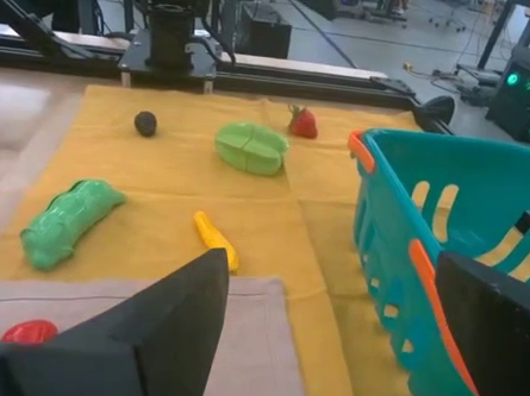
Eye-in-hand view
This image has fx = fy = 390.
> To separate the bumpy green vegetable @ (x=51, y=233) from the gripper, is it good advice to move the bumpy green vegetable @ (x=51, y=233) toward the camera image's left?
Yes.
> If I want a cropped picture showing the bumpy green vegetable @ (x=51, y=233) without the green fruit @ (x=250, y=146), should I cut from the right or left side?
Right.
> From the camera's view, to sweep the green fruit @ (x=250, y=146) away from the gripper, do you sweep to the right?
No.
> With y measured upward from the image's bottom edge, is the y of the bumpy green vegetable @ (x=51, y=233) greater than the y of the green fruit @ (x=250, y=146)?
No.
